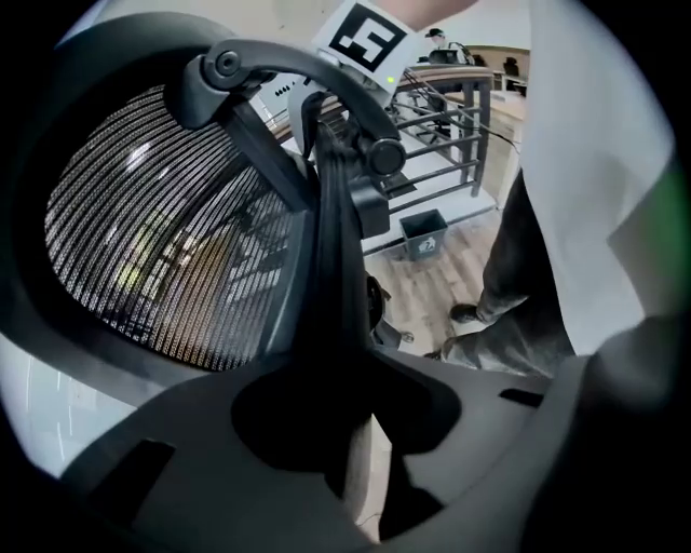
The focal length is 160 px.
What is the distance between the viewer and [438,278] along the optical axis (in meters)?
0.974

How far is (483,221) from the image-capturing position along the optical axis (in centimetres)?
98.6

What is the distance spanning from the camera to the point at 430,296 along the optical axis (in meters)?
0.953

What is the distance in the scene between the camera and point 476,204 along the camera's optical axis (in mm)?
995

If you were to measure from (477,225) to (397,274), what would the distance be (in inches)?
29.03

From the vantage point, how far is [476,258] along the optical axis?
0.915 metres

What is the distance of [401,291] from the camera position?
1.043 m

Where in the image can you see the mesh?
(163, 239)

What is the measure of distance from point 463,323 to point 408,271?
0.480m

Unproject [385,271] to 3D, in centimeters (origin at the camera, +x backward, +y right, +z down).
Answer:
(-114.1, 29.4, -1.6)

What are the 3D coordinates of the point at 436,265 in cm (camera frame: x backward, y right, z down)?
(-101.2, 61.9, -5.9)

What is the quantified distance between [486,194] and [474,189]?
0.534 feet

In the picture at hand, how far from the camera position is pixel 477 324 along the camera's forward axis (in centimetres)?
76.6

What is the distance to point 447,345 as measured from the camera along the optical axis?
0.721 metres
